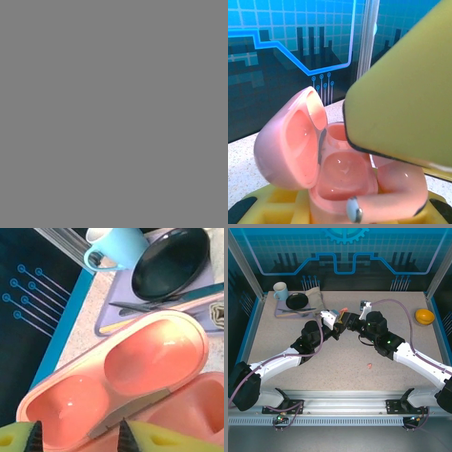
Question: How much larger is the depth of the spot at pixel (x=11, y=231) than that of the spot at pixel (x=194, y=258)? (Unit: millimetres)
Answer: 179

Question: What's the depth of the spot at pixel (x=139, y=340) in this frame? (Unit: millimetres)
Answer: 105

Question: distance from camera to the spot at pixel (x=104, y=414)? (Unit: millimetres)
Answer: 110

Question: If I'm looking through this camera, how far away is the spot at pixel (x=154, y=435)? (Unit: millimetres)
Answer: 84

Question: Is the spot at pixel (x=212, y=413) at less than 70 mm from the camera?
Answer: no

